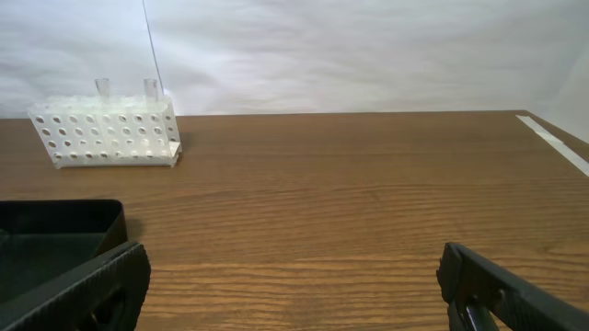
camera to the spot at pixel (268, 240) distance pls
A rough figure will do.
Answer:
It's 0.33 meters away.
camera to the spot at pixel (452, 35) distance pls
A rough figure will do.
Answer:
It's 0.56 meters away.
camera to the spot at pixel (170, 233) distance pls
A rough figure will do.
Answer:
It's 0.34 meters away.
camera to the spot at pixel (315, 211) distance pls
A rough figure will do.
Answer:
It's 0.37 meters away.
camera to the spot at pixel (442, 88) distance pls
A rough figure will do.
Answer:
It's 0.62 meters away.
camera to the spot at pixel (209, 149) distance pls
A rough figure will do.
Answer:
It's 0.50 meters away.
